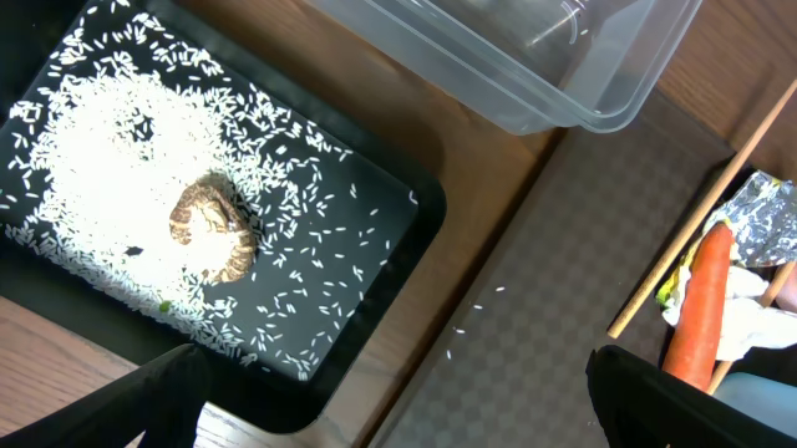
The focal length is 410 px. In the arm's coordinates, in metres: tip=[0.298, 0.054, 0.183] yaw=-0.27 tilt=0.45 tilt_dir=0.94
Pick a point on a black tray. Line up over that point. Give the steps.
Black tray: at (372, 269)
Where the gripper would land: (354, 263)
Gap right in the picture ≈ 0.013 m
Gap up in the picture ≈ -0.005 m
Picture right, in the arm's axes = (cos(yaw), sin(yaw)) = (cos(-0.27), sin(-0.27)) = (0.964, -0.267)
Picture up, in the arm's axes = (-sin(yaw), cos(yaw)) = (0.267, 0.964)
Move = gap right * picture right + gap up * picture up = 0.013 * (0.964, -0.267) + (-0.005) * (0.267, 0.964) = (0.011, -0.008) m
New position = tip + move = (0.298, 0.054) + (0.011, -0.008) = (0.309, 0.046) m
Length of the move = sqrt(0.011^2 + (-0.008)^2) = 0.014 m
Already lined up (within 0.02 m)? 0.014 < 0.02, so yes
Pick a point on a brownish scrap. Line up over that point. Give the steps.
Brownish scrap: at (214, 227)
Where the gripper would land: (354, 263)
Gap right in the picture ≈ -0.086 m
Gap up in the picture ≈ 0.026 m
Picture right, in the arm's axes = (cos(yaw), sin(yaw)) = (cos(-0.27), sin(-0.27)) = (0.964, -0.267)
Picture up, in the arm's axes = (-sin(yaw), cos(yaw)) = (0.267, 0.964)
Move = gap right * picture right + gap up * picture up = -0.086 * (0.964, -0.267) + 0.026 * (0.267, 0.964) = (-0.076, 0.048) m
New position = tip + move = (0.298, 0.054) + (-0.076, 0.048) = (0.222, 0.102) m
Length of the move = sqrt((-0.076)^2 + 0.048^2) = 0.090 m
Already lined up (within 0.02 m)? 0.090 >= 0.02, so no
